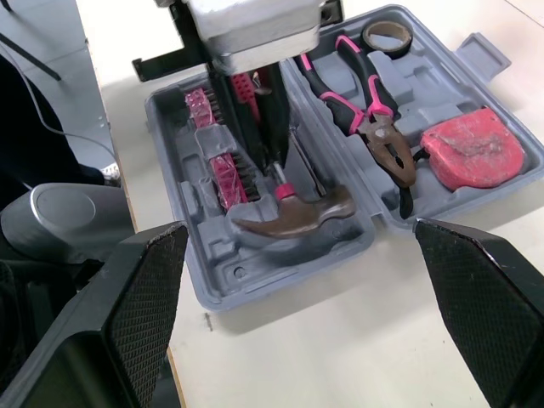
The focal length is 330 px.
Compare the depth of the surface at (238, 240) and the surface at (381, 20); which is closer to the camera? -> It's the surface at (238, 240).
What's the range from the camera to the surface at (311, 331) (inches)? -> 8.1 inches.
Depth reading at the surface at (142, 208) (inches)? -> Approximately 10.3 inches.
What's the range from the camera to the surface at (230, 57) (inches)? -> Estimated at 4.6 inches.
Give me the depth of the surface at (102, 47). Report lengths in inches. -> That's 14.2 inches.
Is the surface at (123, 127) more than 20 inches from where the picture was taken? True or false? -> False.
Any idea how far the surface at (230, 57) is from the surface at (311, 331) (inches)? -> Straight line: 6.4 inches.
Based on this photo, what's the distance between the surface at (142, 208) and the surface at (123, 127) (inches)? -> Close to 3.7 inches.
